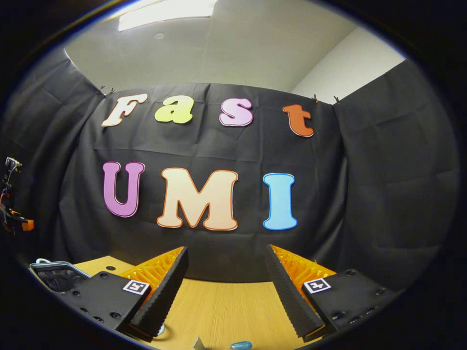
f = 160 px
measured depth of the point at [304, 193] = 78.2 cm
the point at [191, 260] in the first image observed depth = 62.3 cm
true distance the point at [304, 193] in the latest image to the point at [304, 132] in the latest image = 45.0 cm
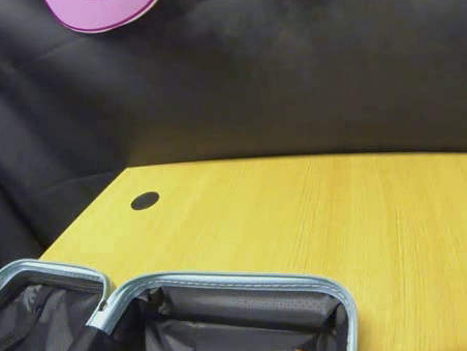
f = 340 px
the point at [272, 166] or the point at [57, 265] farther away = the point at [272, 166]
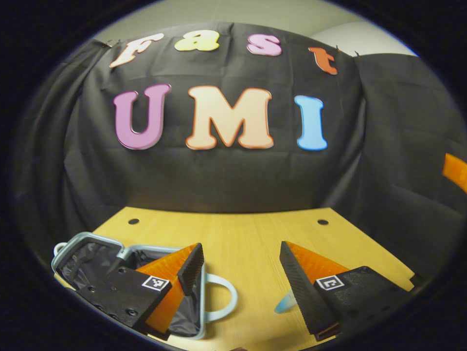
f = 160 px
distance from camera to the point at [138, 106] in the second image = 59.1 cm
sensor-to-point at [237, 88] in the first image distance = 97.3 cm
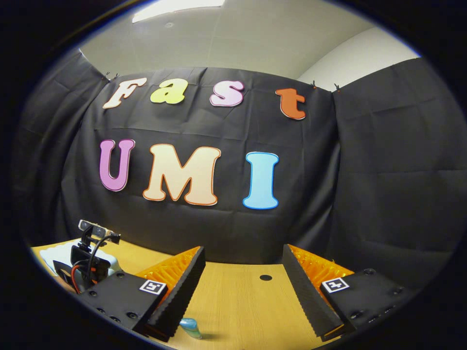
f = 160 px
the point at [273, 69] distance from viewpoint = 201.5 cm
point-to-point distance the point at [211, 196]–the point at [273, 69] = 262.5 cm
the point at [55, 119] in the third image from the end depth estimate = 63.4 cm
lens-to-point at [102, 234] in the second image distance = 52.7 cm
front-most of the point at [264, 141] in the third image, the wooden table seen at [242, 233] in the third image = the wooden table seen at [242, 233] in the third image
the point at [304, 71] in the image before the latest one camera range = 54.3 cm
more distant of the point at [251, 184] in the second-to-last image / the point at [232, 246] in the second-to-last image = the point at [251, 184] in the second-to-last image
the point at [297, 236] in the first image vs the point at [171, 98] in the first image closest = the point at [297, 236] in the first image
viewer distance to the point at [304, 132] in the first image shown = 90.7 cm
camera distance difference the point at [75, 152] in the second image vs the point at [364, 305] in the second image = 38.2 cm
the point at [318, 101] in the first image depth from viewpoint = 104.1 cm
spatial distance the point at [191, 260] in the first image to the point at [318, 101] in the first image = 155.6 cm
